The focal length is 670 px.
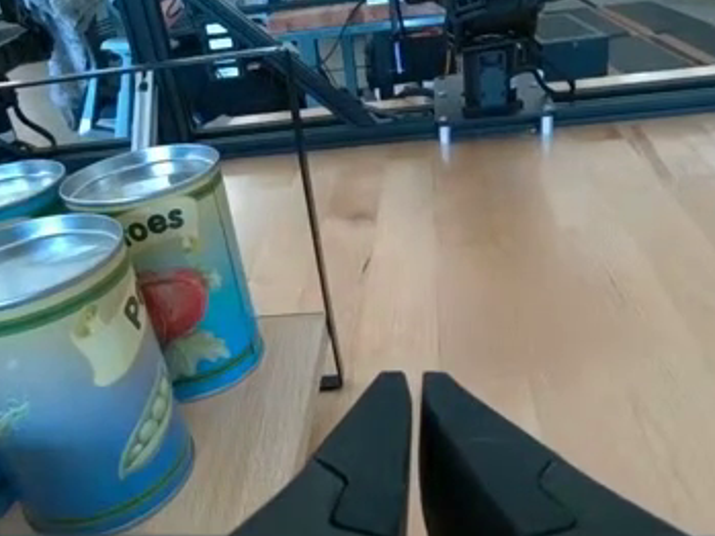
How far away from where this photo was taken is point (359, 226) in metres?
0.55

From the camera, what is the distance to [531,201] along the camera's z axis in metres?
0.56

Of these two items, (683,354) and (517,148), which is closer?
(683,354)

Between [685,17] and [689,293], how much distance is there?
5.15 meters

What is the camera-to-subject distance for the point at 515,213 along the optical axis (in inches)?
21.05

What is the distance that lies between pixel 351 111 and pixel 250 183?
0.472ft

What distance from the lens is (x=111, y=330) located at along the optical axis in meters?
0.21

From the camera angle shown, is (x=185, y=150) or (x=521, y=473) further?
(x=185, y=150)

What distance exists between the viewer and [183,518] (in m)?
0.24

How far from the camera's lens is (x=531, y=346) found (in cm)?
37.5

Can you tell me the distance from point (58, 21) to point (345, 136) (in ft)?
6.68

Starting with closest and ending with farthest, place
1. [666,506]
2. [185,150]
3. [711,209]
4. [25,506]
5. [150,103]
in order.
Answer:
[25,506], [666,506], [185,150], [711,209], [150,103]

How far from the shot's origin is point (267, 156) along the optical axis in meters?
0.76

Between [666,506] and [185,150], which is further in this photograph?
[185,150]

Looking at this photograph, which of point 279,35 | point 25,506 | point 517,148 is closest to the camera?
point 25,506

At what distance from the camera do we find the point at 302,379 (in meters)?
0.30

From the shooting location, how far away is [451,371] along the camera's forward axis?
0.36 m

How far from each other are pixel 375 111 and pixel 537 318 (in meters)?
0.44

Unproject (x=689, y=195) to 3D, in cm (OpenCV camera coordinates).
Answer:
(26.1, -5.7, 52.4)

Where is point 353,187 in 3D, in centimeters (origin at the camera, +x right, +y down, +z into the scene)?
(-0.4, -7.7, 63.9)

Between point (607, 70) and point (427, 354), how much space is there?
236.8 centimetres

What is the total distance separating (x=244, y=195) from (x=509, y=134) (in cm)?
28.7

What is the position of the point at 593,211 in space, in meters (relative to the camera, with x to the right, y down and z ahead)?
(0.183, -0.044, 0.520)
